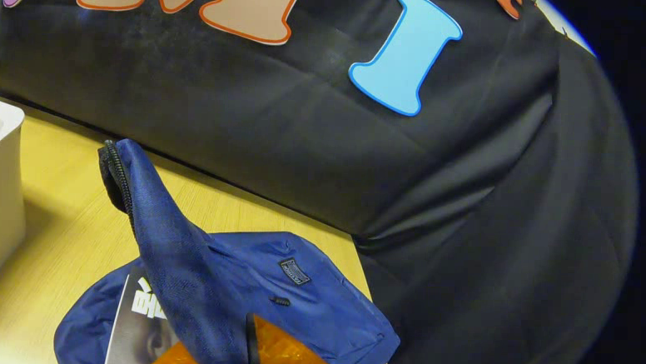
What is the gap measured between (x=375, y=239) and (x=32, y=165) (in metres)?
0.82

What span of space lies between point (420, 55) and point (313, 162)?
34.2 centimetres

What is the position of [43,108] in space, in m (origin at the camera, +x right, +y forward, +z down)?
(-0.611, 0.338, -0.231)

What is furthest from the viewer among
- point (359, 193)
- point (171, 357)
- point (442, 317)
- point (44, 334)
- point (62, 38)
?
point (442, 317)

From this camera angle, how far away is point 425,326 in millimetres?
731

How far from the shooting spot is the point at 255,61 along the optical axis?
0.40m

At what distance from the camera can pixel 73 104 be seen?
338 mm

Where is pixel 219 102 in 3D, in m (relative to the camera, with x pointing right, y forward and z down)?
(-0.172, 0.426, -0.164)

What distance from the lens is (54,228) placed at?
21.8 centimetres

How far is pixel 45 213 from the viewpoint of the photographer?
0.22 meters

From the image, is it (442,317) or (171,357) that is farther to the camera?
(442,317)

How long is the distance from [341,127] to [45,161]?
56.4 centimetres

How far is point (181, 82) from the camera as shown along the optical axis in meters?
0.39

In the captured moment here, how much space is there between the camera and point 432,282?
30.71 inches

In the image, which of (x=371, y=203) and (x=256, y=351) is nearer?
(x=256, y=351)

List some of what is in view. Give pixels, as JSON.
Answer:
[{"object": "schoolbag", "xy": [308, 300]}, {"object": "black-and-white cover", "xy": [133, 326]}]

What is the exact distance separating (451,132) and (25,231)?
0.80m

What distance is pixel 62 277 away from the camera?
0.18 m
